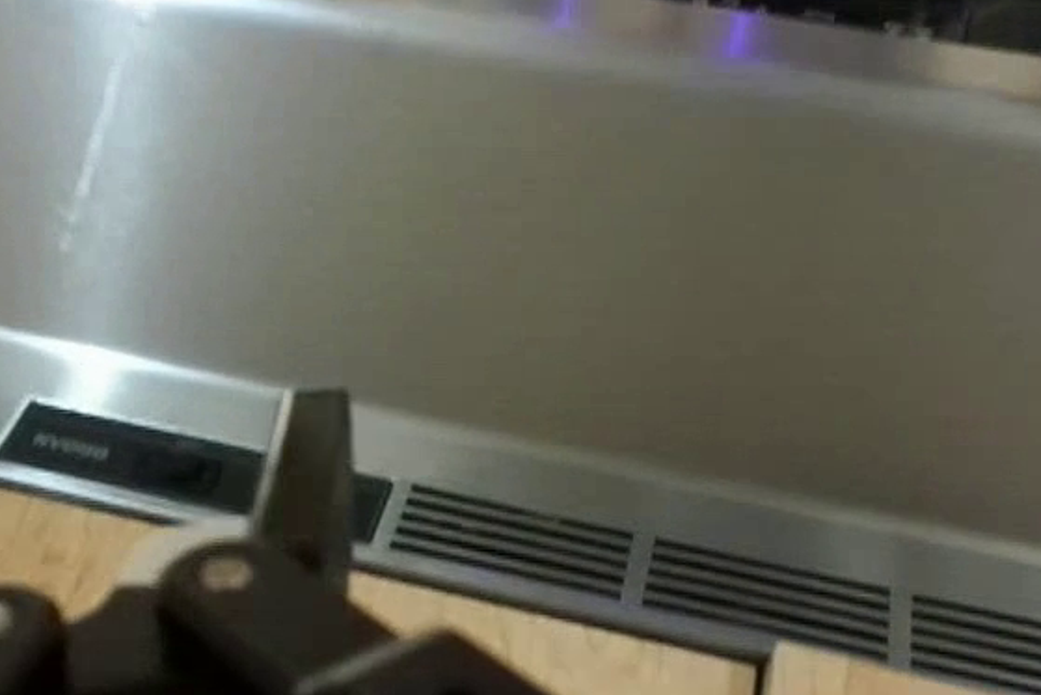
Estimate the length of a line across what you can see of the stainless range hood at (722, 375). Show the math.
Physical span ≈ 21.3 cm
Edge pixels: (682, 639), (778, 20)
Span in pixels = √((778 − 682)² + (639 − 20)²) = 626 px
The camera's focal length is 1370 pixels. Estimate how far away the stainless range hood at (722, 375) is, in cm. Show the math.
Distance = focal length × physical span ÷ span in pixels = 1370 × 21.3 ÷ 626 = 46.6 cm
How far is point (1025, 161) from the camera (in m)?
0.436
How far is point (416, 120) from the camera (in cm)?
47.6
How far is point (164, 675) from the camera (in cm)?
11.1
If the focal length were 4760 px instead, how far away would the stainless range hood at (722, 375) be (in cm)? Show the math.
Distance = focal length × physical span ÷ span in pixels = 4760 × 21.3 ÷ 626 = 162.0 cm
